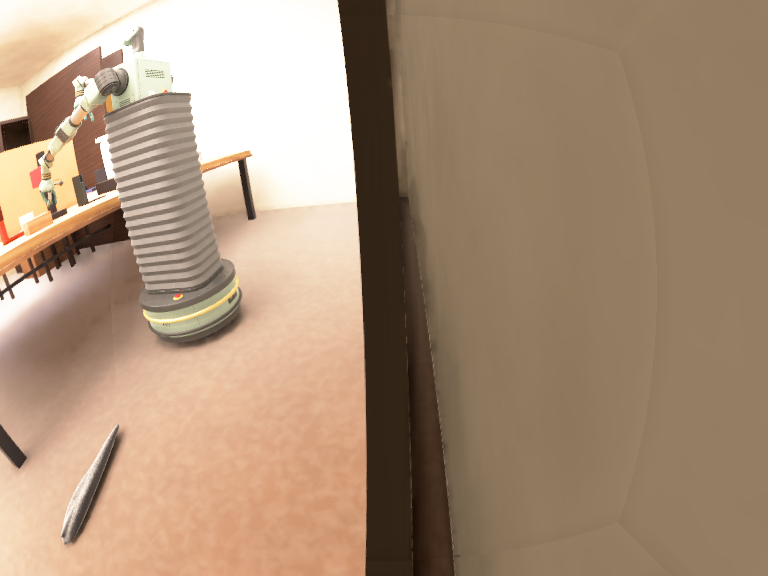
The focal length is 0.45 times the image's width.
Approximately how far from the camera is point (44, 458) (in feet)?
2.57

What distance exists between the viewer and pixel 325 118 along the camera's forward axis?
330.9 centimetres

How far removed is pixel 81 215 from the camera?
1.20m

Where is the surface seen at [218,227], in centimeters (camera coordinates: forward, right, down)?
(337.2, -175.9, -64.3)

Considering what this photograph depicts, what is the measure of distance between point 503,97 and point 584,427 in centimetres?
26.6

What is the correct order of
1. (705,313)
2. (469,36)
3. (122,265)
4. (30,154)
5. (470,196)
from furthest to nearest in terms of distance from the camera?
(122,265), (30,154), (470,196), (469,36), (705,313)

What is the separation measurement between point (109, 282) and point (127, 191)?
167.6 centimetres

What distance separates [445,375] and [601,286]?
0.77 meters

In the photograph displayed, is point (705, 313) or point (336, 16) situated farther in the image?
point (336, 16)

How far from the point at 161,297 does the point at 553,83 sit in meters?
1.70

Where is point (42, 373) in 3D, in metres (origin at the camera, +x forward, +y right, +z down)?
(1.243, -1.933, 0.484)

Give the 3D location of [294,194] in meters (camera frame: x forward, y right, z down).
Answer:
(3.705, -1.001, -1.046)

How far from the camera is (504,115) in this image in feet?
0.88

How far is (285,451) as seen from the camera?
96.0cm

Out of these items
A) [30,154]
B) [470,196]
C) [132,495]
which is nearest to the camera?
[470,196]

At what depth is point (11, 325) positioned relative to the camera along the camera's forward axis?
1742 mm

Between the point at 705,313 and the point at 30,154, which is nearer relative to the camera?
the point at 705,313

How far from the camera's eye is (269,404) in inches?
45.09

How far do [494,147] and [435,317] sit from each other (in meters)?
0.85

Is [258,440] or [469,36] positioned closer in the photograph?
[469,36]

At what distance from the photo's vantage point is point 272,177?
3614 mm

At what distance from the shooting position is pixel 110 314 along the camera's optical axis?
181.4 centimetres

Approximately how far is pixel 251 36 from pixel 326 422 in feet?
12.51
